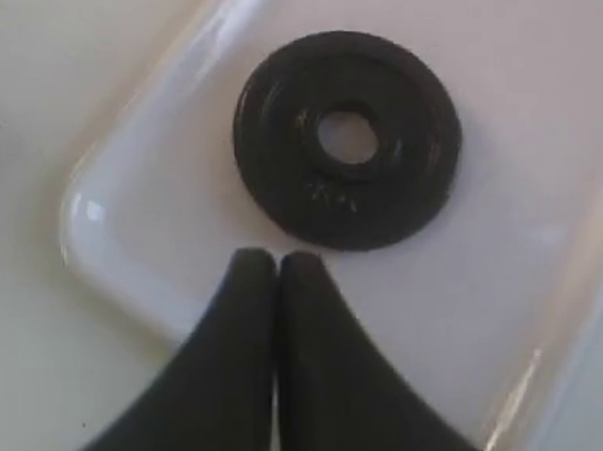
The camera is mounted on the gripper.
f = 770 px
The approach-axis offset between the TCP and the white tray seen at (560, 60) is 22.9 centimetres.
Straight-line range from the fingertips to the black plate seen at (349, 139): 20.1 centimetres.
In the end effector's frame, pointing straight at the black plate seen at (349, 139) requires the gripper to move down.
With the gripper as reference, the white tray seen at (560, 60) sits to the right.
